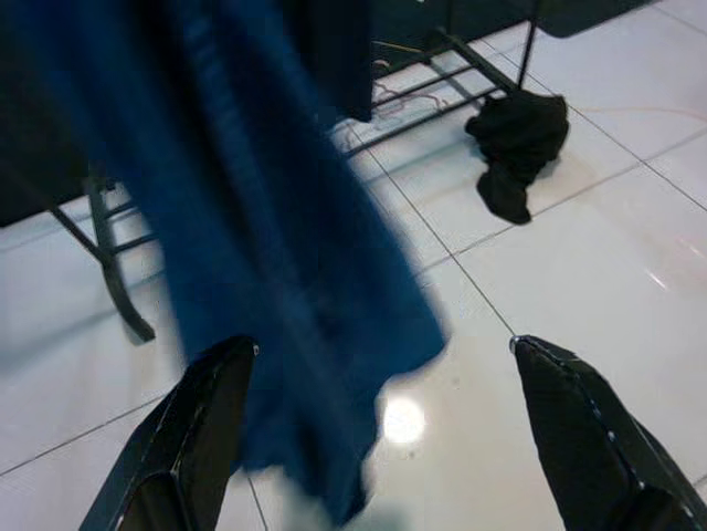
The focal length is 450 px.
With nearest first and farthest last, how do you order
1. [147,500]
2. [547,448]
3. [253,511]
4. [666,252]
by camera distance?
1. [147,500]
2. [547,448]
3. [253,511]
4. [666,252]

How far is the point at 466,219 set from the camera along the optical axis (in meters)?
1.050

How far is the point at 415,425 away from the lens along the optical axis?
32.58 inches

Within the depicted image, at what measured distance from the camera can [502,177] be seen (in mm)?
1048

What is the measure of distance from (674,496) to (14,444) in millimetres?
1107

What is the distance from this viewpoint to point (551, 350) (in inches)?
3.82

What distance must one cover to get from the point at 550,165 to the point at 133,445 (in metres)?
1.201

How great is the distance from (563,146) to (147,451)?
1.268 m

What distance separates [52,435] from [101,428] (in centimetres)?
9.7

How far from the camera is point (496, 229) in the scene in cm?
102.9

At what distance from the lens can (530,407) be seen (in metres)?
0.102

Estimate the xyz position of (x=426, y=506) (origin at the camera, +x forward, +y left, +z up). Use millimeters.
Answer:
(762, -122, -414)

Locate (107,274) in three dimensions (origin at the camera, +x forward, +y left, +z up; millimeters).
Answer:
(885, 494, -21)

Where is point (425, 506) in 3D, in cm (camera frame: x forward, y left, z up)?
(76.2, -12.0, -41.4)

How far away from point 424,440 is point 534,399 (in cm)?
77.5

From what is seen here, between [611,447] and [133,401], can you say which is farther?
[133,401]

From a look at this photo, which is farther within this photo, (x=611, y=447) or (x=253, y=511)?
(x=253, y=511)

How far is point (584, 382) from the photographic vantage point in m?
0.086

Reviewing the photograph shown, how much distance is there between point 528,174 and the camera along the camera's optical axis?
3.485 ft

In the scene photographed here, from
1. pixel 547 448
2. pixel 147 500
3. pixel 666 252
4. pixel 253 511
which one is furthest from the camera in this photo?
pixel 666 252

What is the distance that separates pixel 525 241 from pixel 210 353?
997 millimetres

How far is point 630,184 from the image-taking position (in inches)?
42.55

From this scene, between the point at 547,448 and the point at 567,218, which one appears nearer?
the point at 547,448
